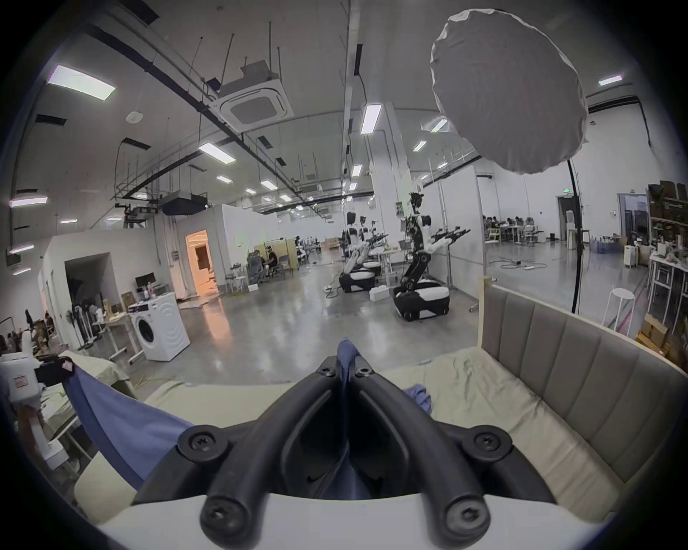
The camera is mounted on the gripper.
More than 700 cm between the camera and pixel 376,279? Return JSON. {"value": false}
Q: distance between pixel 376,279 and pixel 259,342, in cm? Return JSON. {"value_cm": 262.5}
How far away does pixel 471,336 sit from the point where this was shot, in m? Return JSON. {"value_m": 1.763}
